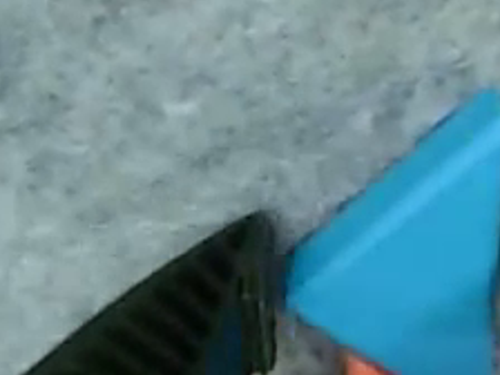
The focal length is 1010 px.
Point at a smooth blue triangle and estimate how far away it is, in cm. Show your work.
Location: (391, 277)
Edge pixels: (302, 244), (496, 258)
Span in pixels = sqrt((496 - 302)^2 + (258 - 244)^2) = 195 px
Real span: about 2.2 cm
Depth = focal length * real span / span in pixels = 1010 * 2.2 / 195 = 11.4 cm
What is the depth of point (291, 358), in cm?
13.0
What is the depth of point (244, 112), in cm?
10.9
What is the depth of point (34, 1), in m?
0.100
